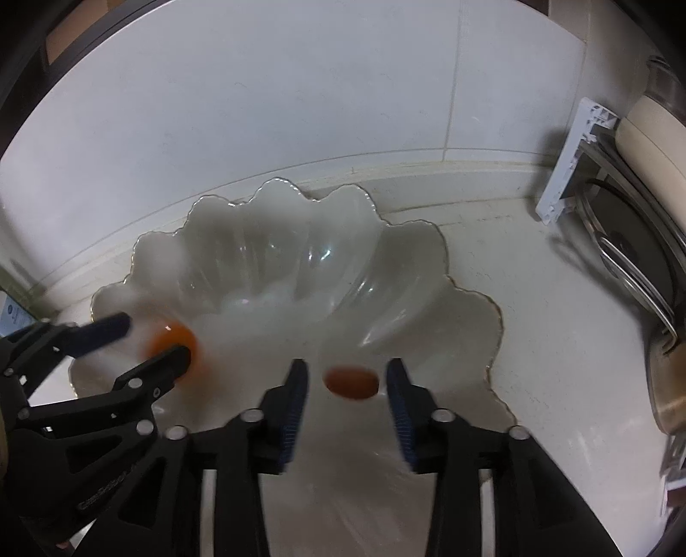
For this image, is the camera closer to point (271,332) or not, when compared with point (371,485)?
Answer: no
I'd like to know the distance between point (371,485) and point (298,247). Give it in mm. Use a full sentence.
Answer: As the crow flies, point (371,485) to point (298,247) is 172 mm.
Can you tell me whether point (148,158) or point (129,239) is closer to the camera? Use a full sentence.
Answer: In the depth comparison of point (148,158) and point (129,239), the closer one is point (148,158).
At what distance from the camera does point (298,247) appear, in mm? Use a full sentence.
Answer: Point (298,247) is at a depth of 197 mm.
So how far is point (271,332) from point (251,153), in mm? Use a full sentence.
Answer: The 3D distance between point (271,332) and point (251,153) comes to 150 mm.
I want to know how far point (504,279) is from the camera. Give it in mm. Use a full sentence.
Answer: Point (504,279) appears at a camera distance of 212 mm.
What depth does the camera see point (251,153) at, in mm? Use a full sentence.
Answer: Relative to the camera, point (251,153) sits at a depth of 191 mm.
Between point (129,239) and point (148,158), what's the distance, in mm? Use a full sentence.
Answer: The distance from point (129,239) to point (148,158) is 101 mm.
